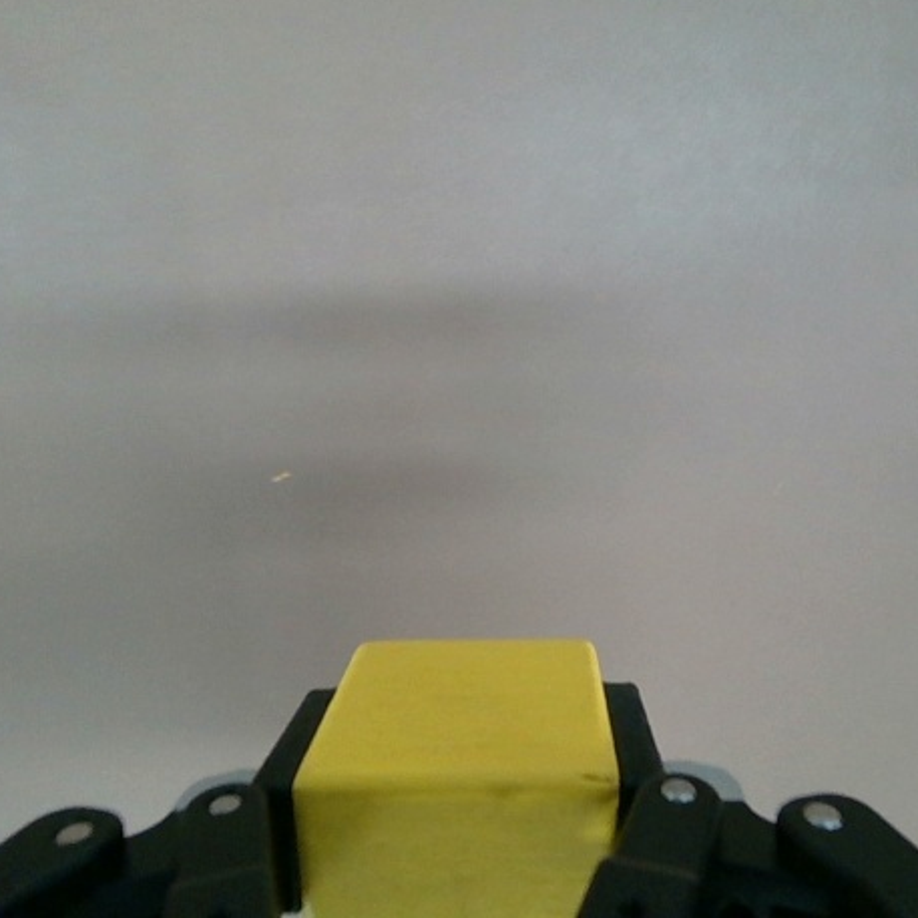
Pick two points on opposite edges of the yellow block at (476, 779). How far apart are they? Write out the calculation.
Real span ≈ 5.1 cm
Edges: (296, 779), (617, 779)
Apparent span = 617 - 296 = 321 px
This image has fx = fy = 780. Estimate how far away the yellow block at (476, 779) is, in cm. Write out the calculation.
Distance = focal length · real span / apparent span = 780 · 5.1 / 321 = 12.4 cm
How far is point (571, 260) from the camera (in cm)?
44.9
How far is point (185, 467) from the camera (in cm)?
49.0
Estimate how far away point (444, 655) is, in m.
0.160
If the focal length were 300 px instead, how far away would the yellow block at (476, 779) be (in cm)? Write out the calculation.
Distance = focal length · real span / apparent span = 300 · 5.1 / 321 = 4.8 cm
